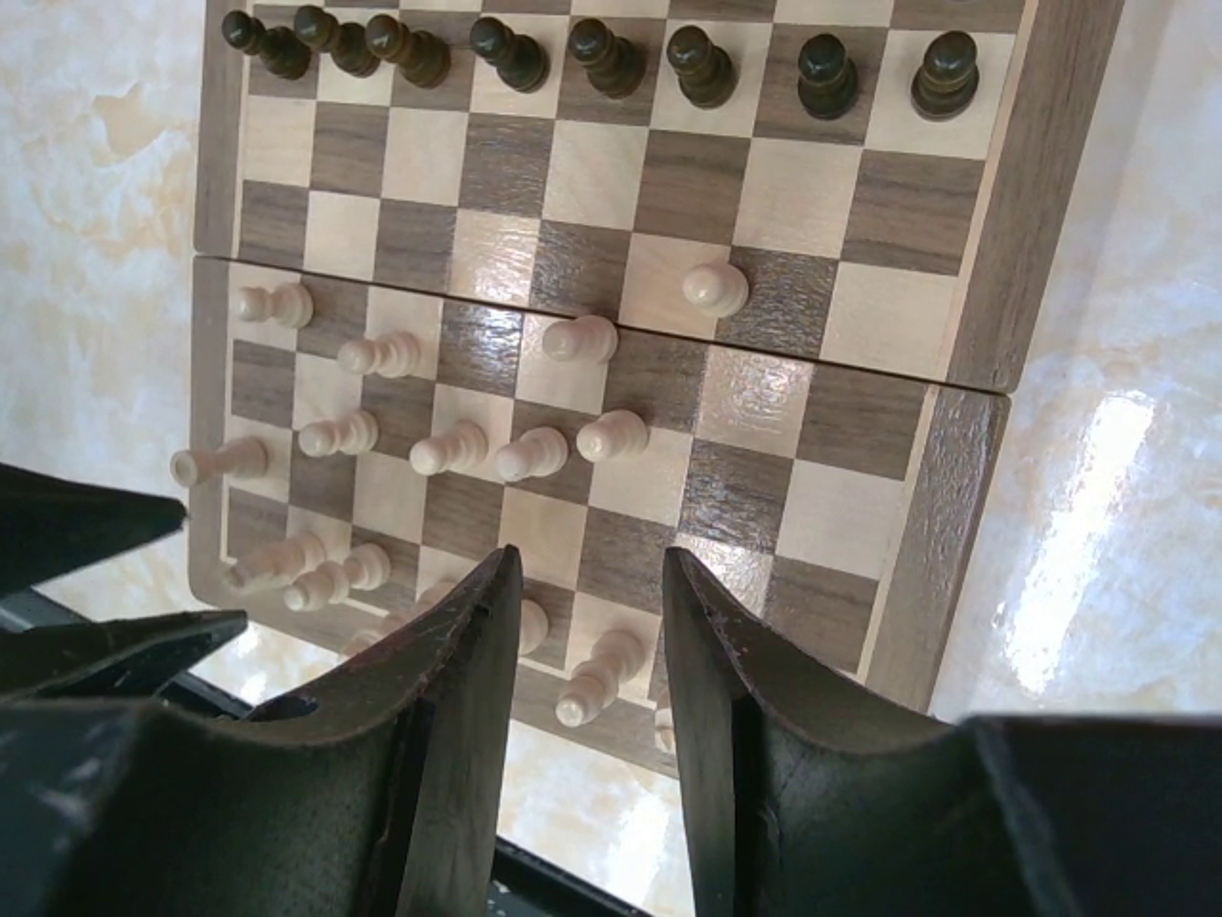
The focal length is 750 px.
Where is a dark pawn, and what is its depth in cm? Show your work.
Pixel: (613, 62)
Endpoints: (588, 75), (624, 38)
Size in the image = sqrt((624 - 588)**2 + (75 - 38)**2) = 52 px
Physical size ~ 1.4 cm
Depth = focal length * physical size / size in the image = 750 * 1.4 / 52 = 20.2 cm
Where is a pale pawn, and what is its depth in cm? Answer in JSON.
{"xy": [243, 457], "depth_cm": 28.2}
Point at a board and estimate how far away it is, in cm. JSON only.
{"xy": [892, 234], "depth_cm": 20.0}
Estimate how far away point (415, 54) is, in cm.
22.5
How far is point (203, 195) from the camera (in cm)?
28.0
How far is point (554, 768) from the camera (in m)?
0.295
